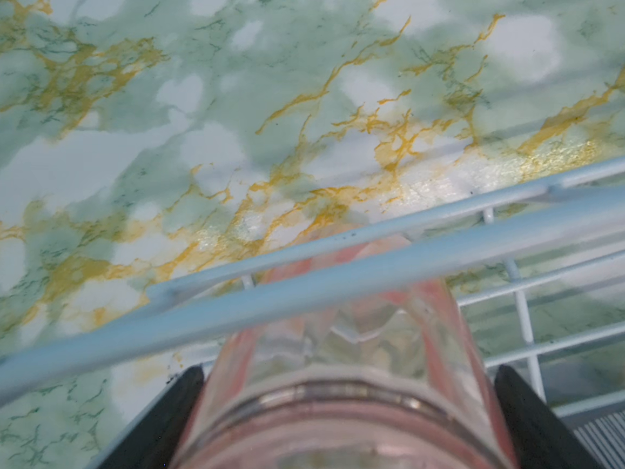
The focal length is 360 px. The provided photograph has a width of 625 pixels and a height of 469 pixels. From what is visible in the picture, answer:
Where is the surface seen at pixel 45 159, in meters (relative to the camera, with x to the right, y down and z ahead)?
(-0.118, -0.033, 0.171)

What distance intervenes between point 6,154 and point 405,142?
17.7cm

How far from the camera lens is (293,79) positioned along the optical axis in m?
0.153

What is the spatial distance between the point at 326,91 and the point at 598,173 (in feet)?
0.412

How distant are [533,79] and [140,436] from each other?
0.173 metres

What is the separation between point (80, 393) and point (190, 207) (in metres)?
0.098

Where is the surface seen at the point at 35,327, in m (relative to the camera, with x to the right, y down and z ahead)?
(-0.125, 0.037, 0.188)

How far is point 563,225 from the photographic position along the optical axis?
0.149ft

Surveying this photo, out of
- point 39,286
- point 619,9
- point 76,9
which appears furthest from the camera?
point 39,286

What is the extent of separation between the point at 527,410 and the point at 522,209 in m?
0.099

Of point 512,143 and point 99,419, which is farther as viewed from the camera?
point 99,419

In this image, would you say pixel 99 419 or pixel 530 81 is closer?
pixel 530 81

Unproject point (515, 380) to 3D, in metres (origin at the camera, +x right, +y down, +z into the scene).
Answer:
(0.049, 0.032, 0.089)

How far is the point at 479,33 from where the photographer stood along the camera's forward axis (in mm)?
140

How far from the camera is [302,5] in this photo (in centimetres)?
14.6

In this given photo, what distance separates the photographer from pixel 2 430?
200 millimetres

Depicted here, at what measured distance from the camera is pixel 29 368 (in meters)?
0.056

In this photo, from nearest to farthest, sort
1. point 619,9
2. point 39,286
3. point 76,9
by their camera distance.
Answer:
point 619,9 → point 76,9 → point 39,286

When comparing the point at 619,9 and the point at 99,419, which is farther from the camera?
the point at 99,419

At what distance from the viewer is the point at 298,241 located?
16.7 cm

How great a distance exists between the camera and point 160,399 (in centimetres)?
8.8

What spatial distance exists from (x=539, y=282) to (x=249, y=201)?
135 millimetres

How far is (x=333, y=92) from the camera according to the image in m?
0.152
